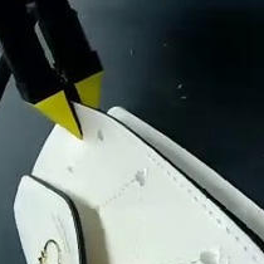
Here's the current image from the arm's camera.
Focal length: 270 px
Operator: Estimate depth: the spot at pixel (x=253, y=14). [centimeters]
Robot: The spot at pixel (x=253, y=14) sits about 15.6cm away.
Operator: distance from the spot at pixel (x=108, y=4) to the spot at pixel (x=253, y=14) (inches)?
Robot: It comes to 8.4in.
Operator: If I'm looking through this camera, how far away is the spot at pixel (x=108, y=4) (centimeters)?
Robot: About 32.1cm.
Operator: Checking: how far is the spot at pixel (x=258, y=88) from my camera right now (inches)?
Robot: Estimated at 5.6in.
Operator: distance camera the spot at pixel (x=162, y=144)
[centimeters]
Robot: It's 17.7cm away.
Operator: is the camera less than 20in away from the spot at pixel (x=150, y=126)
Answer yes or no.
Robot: Yes
